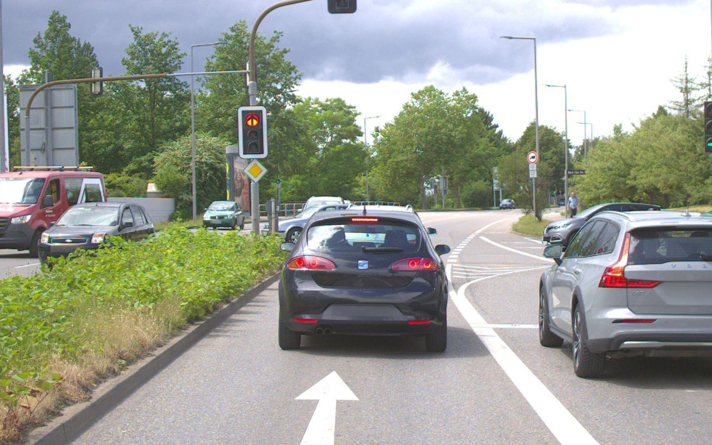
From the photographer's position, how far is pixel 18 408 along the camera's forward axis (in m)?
8.39

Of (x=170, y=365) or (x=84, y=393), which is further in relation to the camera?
(x=170, y=365)

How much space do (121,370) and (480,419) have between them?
3.00 m

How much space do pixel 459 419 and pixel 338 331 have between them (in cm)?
404

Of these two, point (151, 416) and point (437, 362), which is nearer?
point (151, 416)

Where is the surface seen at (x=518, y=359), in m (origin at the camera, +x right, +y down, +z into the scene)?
(1.63, 1.37, 15.04)

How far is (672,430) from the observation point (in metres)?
10.5

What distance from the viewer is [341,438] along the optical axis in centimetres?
994

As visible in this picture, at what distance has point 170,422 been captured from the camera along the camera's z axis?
34.7 ft

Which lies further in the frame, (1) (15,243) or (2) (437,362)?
(1) (15,243)

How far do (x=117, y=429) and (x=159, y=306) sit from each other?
5.13 m

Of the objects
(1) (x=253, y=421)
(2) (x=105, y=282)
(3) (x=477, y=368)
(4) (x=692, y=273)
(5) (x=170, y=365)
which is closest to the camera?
(1) (x=253, y=421)

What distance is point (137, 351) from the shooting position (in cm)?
1288

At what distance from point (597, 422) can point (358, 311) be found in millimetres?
4235

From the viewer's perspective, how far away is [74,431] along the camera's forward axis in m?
9.27

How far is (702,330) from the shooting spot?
11884mm

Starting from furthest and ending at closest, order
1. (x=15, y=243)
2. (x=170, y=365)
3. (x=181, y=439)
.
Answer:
(x=15, y=243), (x=170, y=365), (x=181, y=439)

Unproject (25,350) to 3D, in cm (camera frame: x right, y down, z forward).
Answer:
(-256, 98, 1156)

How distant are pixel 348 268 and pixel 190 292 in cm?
378

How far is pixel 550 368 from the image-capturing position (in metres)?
14.2

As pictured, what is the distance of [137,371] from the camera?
487 inches

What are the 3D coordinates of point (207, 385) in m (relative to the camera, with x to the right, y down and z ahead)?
(-1.26, 1.38, 12.71)

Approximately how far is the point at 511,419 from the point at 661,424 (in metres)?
1.08
